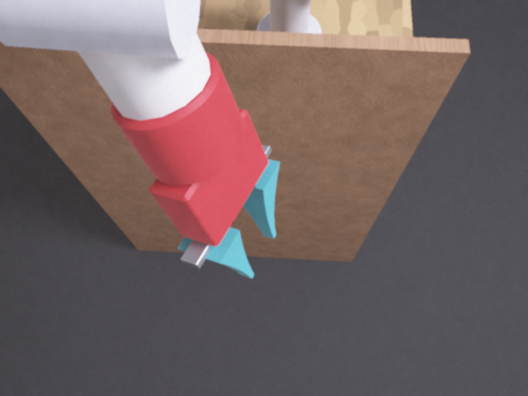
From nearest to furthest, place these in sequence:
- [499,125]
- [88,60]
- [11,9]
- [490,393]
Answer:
[11,9], [88,60], [490,393], [499,125]

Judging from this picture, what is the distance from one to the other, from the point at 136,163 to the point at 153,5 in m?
0.723

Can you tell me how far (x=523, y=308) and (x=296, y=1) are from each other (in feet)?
3.651

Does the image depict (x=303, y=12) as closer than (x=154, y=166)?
No

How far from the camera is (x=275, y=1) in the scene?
26.79 inches

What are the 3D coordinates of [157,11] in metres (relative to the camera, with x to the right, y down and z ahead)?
(-0.044, -0.077, 0.204)

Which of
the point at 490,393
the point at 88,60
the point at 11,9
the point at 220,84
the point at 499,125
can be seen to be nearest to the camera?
the point at 11,9

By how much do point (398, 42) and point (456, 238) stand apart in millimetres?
987

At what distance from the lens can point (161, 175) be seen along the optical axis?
0.989 feet

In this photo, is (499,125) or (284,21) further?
(499,125)

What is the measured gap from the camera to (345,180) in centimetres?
91.1

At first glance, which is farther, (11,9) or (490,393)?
(490,393)

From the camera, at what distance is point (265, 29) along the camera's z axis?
766 mm

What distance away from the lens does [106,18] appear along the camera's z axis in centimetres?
20.9

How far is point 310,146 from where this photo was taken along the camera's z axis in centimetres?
80.1

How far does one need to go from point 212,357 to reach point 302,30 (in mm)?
911

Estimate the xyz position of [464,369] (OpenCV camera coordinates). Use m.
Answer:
(0.526, 0.450, 1.291)

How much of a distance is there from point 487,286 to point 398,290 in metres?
0.252

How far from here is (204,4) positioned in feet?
2.731

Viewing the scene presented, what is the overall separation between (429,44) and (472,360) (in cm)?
100.9

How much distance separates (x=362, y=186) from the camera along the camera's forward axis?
0.933m

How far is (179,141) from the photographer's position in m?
0.274

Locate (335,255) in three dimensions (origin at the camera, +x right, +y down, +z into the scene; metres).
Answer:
(0.197, 0.158, 1.357)
